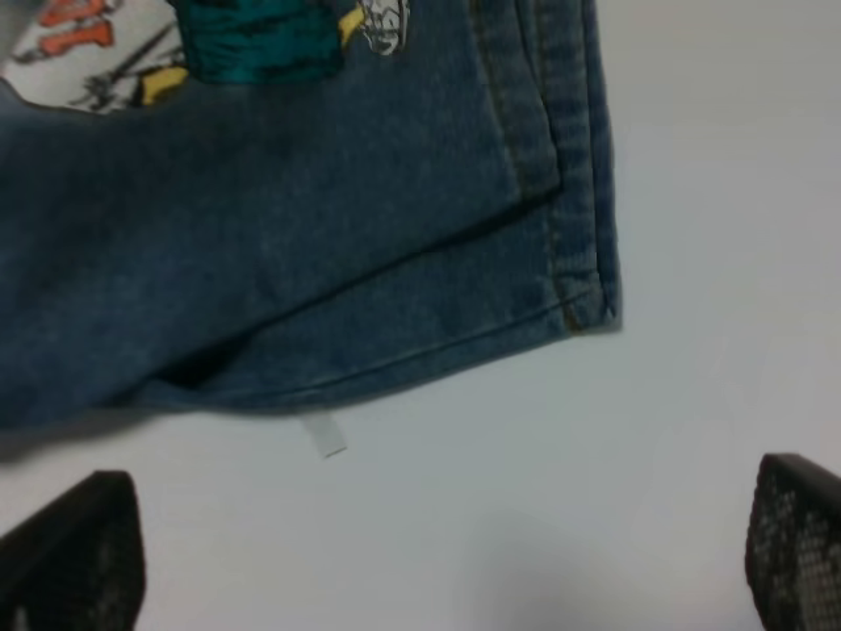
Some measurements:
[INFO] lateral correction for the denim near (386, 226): 1.0 cm to the left
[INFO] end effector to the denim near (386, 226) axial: 17.6 cm
